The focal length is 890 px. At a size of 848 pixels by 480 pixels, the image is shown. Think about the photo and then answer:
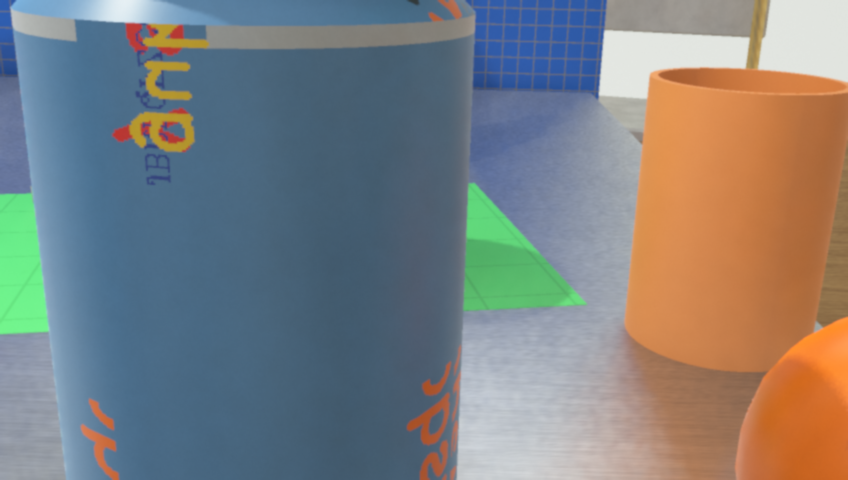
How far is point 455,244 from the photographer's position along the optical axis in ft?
0.53

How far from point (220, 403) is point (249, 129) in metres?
0.04

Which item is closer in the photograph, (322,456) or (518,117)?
(322,456)

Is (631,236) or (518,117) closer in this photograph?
(631,236)

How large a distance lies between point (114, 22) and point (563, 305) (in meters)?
0.28

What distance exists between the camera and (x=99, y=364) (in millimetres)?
147

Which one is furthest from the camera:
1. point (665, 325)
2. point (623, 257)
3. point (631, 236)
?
point (631, 236)

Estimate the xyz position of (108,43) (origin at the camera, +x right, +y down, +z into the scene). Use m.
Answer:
(-0.045, -0.028, 0.127)

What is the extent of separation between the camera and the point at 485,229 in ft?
1.56

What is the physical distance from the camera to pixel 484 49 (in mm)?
955

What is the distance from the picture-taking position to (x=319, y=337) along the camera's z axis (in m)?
0.14

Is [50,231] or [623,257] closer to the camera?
[50,231]

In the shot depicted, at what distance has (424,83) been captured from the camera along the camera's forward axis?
0.463ft

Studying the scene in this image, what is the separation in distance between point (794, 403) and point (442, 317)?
76 millimetres

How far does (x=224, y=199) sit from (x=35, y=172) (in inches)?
1.54

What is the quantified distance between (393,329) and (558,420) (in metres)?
0.15

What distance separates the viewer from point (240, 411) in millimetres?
143

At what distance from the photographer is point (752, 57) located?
6.730ft

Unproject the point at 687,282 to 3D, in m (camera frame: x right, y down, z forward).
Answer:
(0.094, 0.015, 0.317)

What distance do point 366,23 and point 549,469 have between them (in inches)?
6.51

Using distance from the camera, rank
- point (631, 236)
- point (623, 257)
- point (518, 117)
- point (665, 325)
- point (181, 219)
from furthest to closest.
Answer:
point (518, 117) → point (631, 236) → point (623, 257) → point (665, 325) → point (181, 219)

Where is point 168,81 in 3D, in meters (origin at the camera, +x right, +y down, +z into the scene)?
(-0.036, -0.023, 0.127)

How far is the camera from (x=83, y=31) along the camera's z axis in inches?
5.05
